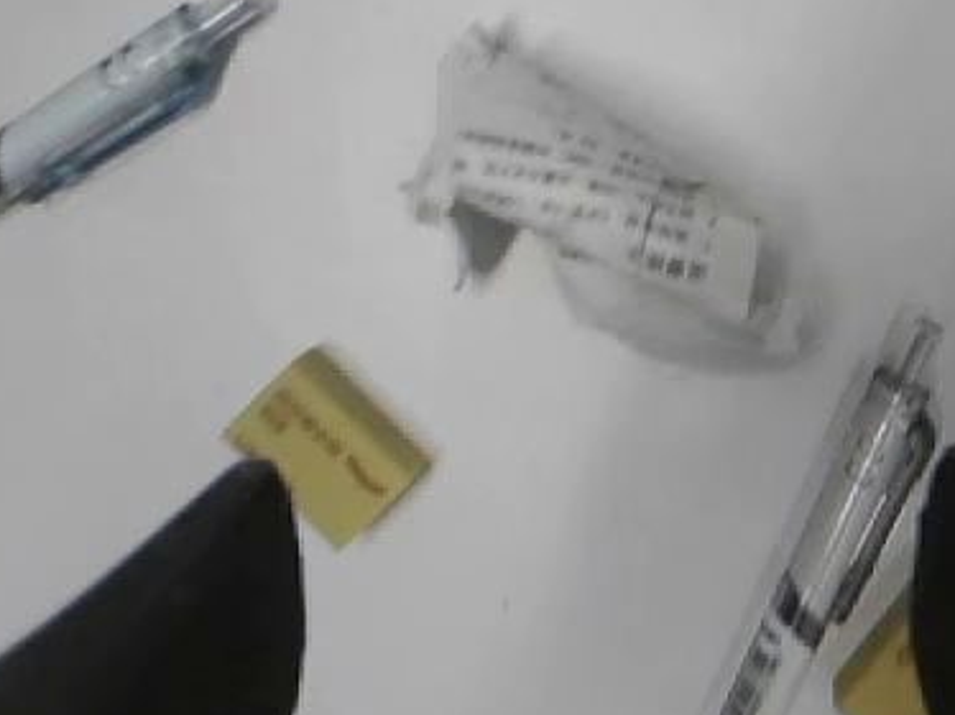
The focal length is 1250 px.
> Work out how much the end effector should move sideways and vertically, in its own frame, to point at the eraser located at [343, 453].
0.047 meters left, 0.048 meters down.
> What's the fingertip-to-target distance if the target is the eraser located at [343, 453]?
0.119 meters.
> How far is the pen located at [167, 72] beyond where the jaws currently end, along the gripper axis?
0.121 meters.
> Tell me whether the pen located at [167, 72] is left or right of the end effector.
Left.
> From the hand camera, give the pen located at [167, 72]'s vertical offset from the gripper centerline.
0.017 meters up.
